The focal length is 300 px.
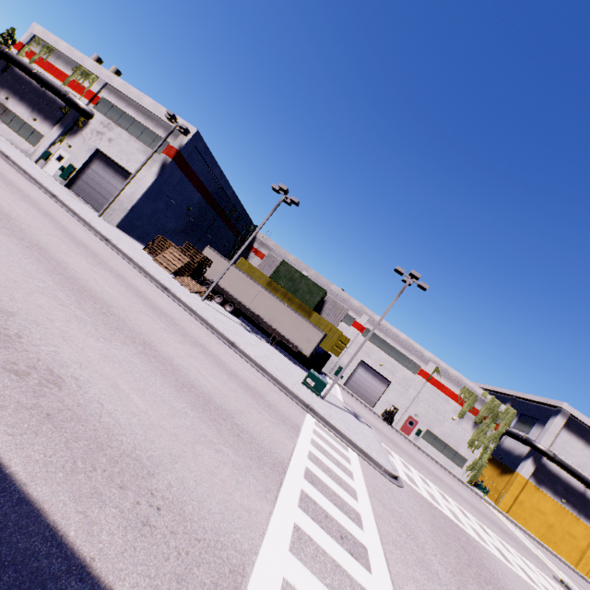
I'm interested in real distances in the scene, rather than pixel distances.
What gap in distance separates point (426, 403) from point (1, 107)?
58276 mm

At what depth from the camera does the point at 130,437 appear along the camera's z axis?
4.67m

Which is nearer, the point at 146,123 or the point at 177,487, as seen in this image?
the point at 177,487

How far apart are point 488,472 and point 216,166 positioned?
2146 inches

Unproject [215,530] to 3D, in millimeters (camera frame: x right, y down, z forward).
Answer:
(-1130, 3337, 4180)

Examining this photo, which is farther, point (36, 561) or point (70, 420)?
point (70, 420)

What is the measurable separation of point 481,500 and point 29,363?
44.9 meters

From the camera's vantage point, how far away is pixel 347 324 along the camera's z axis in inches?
1698

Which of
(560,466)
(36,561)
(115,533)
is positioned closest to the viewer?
(36,561)

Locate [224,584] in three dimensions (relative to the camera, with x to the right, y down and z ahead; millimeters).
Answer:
(-852, 3492, 3564)

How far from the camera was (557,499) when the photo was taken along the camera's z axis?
120ft

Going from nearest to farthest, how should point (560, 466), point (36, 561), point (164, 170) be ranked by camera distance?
point (36, 561) → point (164, 170) → point (560, 466)

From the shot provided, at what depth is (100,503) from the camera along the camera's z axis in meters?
3.41

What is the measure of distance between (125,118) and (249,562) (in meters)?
33.9

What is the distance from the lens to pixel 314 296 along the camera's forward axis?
33.1m

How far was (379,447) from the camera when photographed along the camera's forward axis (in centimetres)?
1728

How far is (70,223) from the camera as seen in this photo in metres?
15.5

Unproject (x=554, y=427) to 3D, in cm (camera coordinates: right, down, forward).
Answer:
(3304, 1684, 3756)

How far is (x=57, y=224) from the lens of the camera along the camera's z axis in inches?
531

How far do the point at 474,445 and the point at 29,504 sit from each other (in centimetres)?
4723

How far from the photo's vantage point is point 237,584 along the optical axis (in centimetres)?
367

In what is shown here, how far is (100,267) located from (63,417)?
9510mm

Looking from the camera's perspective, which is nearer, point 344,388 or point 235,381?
point 235,381
